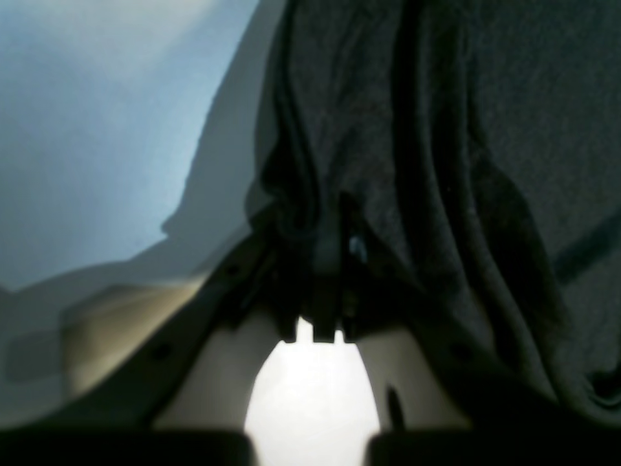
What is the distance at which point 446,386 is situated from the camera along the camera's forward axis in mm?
57

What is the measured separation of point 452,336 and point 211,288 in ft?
0.168

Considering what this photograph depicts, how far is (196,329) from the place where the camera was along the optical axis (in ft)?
0.221

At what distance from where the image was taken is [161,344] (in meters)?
0.065

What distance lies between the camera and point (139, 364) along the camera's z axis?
2.38 inches

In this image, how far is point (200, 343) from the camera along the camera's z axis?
0.212 feet

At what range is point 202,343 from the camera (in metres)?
0.065

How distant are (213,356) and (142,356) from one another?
0.013 meters

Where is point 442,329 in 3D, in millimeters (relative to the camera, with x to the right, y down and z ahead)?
(26, 19, 68)

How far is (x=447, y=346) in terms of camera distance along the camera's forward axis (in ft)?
0.210

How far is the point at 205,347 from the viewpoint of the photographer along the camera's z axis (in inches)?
2.54

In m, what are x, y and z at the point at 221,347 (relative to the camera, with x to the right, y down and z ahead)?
(-0.018, 0.023, 0.071)

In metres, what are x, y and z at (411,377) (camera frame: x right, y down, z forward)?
(0.020, 0.028, 0.068)

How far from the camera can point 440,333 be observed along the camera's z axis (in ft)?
0.220
